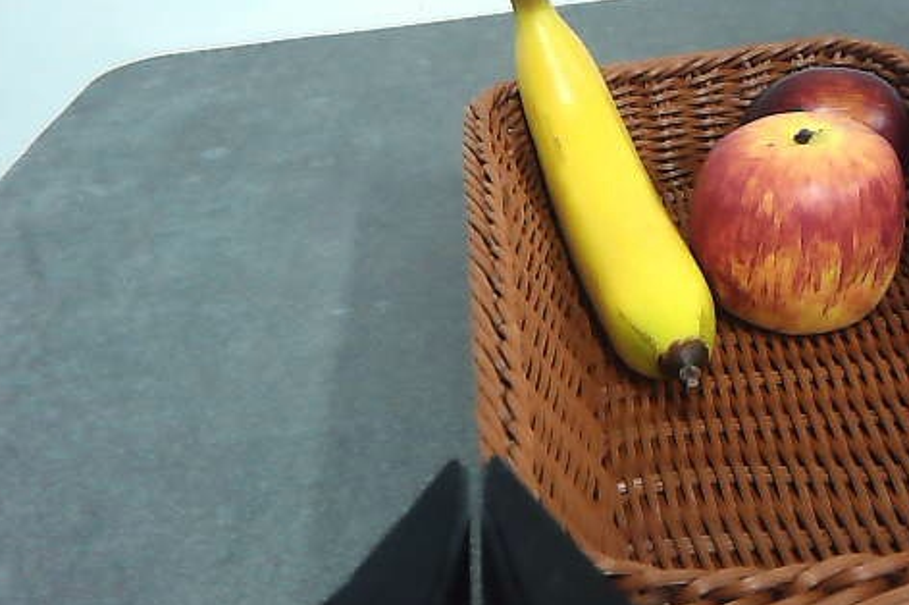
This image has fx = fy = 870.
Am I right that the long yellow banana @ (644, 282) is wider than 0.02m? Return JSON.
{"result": true}
